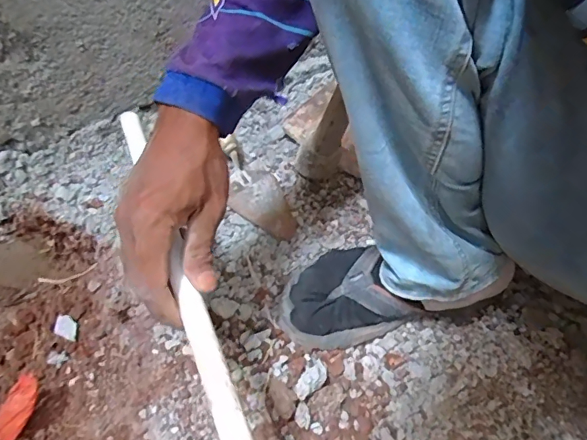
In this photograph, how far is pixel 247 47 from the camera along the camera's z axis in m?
0.344

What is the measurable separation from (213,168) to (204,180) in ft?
0.046

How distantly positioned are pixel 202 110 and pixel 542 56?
0.723ft

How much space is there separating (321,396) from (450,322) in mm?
182

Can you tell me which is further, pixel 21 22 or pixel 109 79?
pixel 109 79

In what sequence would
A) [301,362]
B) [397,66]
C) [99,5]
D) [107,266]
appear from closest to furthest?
[397,66] < [301,362] < [99,5] < [107,266]

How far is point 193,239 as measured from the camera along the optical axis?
0.345m

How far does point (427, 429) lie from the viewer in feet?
1.530

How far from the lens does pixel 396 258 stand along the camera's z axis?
454 millimetres

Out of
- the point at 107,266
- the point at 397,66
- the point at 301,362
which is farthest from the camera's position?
the point at 107,266

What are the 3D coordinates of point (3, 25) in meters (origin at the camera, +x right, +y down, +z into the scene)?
(-0.319, -0.214, 0.481)

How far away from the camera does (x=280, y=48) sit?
36.3 cm

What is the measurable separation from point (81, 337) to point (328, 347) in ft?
1.262

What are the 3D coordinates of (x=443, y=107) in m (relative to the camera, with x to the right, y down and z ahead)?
(0.091, -0.070, 0.284)

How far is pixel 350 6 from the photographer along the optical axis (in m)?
0.257

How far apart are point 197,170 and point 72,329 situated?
0.463m

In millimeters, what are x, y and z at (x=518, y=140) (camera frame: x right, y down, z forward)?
(143, -51, 300)

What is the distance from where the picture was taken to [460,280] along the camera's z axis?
0.446 meters

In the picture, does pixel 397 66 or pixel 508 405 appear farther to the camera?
pixel 508 405

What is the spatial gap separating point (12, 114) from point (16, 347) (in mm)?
330

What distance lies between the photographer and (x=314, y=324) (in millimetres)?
490

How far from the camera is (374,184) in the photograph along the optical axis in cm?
36.8
